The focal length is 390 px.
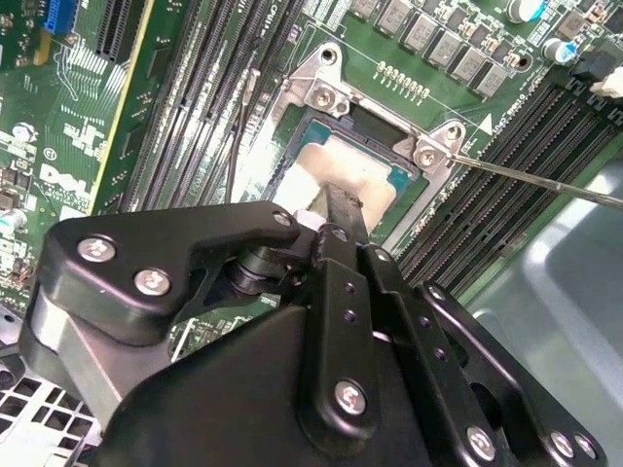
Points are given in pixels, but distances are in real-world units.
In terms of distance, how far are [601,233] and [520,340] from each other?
0.05 meters

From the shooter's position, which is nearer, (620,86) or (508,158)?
(620,86)

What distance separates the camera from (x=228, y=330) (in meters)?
0.21

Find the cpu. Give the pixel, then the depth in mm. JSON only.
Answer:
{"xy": [361, 163], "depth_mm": 152}

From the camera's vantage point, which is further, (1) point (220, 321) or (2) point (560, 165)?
(1) point (220, 321)

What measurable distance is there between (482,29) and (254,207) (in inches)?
4.02

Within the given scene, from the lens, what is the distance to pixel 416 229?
0.17 metres

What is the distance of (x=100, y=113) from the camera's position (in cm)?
15.2

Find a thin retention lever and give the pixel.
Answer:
(544, 186)

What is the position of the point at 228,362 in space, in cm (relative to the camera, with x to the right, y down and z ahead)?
(-1.4, 2.2, 6.5)

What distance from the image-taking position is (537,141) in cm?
15.1

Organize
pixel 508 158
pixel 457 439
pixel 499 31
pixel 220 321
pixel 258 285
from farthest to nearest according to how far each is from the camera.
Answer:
pixel 220 321 → pixel 508 158 → pixel 499 31 → pixel 258 285 → pixel 457 439

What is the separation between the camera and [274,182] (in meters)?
0.16

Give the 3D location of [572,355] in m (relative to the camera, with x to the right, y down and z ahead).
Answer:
(0.096, 0.046, 0.140)

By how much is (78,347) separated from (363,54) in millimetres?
126

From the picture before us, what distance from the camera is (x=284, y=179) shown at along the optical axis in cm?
15.6

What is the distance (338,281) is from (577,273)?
0.391ft

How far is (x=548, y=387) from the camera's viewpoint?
0.14 meters

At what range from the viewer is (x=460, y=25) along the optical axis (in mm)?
133
